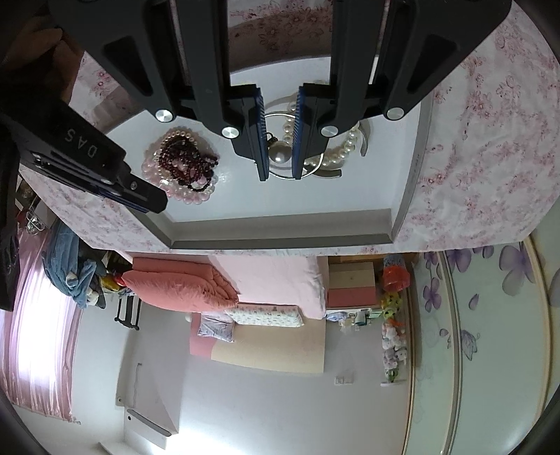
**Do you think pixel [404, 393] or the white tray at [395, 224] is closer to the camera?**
white tray at [395, 224]

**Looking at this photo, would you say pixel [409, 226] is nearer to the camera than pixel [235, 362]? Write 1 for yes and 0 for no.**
1

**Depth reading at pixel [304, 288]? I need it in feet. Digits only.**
4.5

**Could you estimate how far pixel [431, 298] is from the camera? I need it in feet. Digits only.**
4.4

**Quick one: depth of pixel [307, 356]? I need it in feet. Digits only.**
5.9

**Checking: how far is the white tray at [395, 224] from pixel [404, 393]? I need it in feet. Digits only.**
7.3

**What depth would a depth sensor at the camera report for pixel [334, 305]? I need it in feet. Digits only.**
5.7

